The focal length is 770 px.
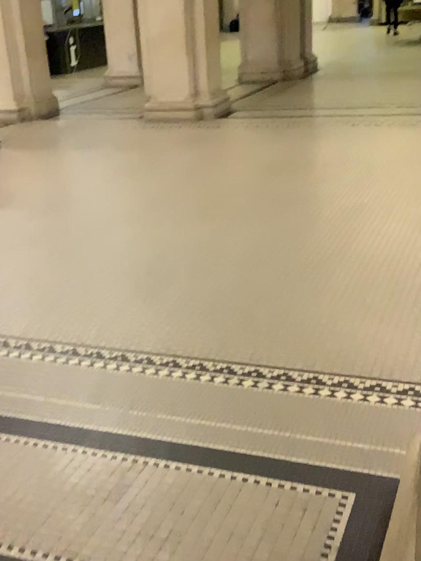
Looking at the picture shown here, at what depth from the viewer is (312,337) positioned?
3.50 meters

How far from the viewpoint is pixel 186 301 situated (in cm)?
401

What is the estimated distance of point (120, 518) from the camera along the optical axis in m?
2.32

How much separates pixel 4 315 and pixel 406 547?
270 cm

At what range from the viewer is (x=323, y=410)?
2885 millimetres

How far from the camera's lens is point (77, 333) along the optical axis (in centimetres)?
368

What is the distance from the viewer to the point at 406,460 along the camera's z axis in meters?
2.44

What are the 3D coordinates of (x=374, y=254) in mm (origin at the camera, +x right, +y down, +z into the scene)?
(938, -147, 4483)

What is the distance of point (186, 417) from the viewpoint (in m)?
2.90

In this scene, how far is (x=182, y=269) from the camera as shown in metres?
4.48

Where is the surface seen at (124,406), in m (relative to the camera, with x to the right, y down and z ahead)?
(-0.34, 0.50, 3.00)

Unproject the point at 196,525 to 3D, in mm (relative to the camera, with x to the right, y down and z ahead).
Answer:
(-41, 737, 2275)

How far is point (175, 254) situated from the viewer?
186 inches
